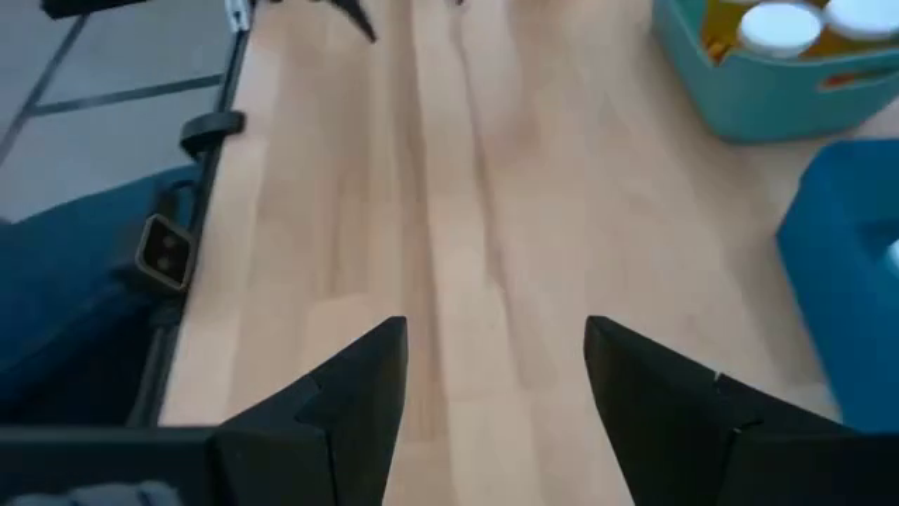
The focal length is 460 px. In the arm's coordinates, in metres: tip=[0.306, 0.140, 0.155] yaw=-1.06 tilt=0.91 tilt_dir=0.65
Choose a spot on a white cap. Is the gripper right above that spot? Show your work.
White cap: at (781, 26)
Where the gripper would land: (524, 441)
Gap right in the image ~ 0.185 m
Gap up in the image ~ 0.234 m
Image right, in the arm's axes = (cos(yaw), sin(yaw)) = (cos(-1.06), sin(-1.06)) = (0.489, -0.872)
Image up, in the arm's axes = (-sin(yaw), cos(yaw)) = (0.872, 0.489)
Move = gap right * image right + gap up * image up = 0.185 * (0.489, -0.872) + 0.234 * (0.872, 0.489) = (0.295, -0.047) m
New position = tip + move = (0.306, 0.140) + (0.295, -0.047) = (0.601, 0.093) m
Length of the move = sqrt(0.295**2 + (-0.047)**2) = 0.299 m
Lined up (within 0.02 m)? 0.299 >= 0.02, so no
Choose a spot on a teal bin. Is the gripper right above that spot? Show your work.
Teal bin: at (763, 100)
Where the gripper would land: (524, 441)
Gap right in the image ~ 0.169 m
Gap up in the image ~ 0.193 m
Image right, in the arm's axes = (cos(yaw), sin(yaw)) = (cos(-1.06), sin(-1.06)) = (0.489, -0.872)
Image up, in the arm's axes = (-sin(yaw), cos(yaw)) = (0.872, 0.489)
Move = gap right * image right + gap up * image up = 0.169 * (0.489, -0.872) + 0.193 * (0.872, 0.489) = (0.251, -0.053) m
New position = tip + move = (0.306, 0.140) + (0.251, -0.053) = (0.557, 0.087) m
Length of the move = sqrt(0.251**2 + (-0.053)**2) = 0.257 m
Lined up (within 0.02 m)? 0.257 >= 0.02, so no
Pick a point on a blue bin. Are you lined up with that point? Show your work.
Blue bin: at (837, 232)
Where the gripper would land: (524, 441)
Gap right in the image ~ 0.162 m
Gap up in the image ~ 0.083 m
Image right, in the arm's axes = (cos(yaw), sin(yaw)) = (cos(-1.06), sin(-1.06)) = (0.489, -0.872)
Image up, in the arm's axes = (-sin(yaw), cos(yaw)) = (0.872, 0.489)
Move = gap right * image right + gap up * image up = 0.162 * (0.489, -0.872) + 0.083 * (0.872, 0.489) = (0.152, -0.101) m
New position = tip + move = (0.306, 0.140) + (0.152, -0.101) = (0.458, 0.039) m
Length of the move = sqrt(0.152**2 + (-0.101)**2) = 0.182 m
Lined up (within 0.02 m)? 0.182 >= 0.02, so no
